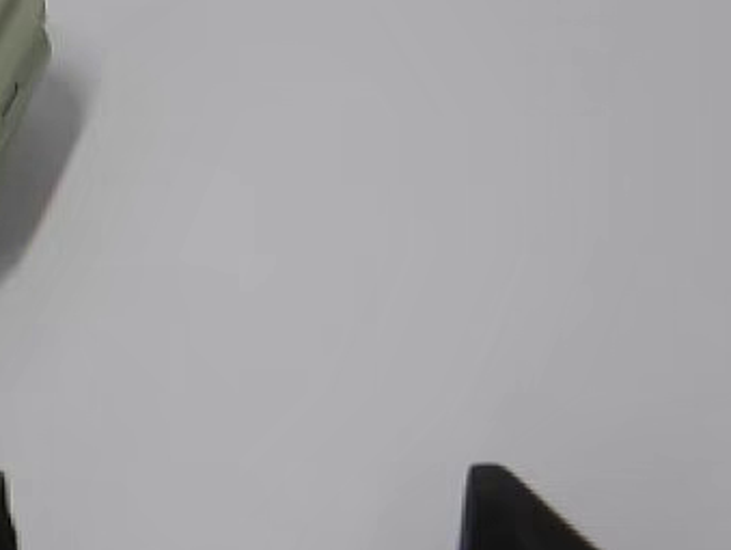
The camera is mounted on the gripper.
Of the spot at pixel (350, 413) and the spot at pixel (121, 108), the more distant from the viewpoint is the spot at pixel (121, 108).
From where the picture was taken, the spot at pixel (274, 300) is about 16.3 inches away.
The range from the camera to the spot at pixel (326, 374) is 15.6 inches.
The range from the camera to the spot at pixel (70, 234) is 16.2 inches.
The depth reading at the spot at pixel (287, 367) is 15.6 inches.
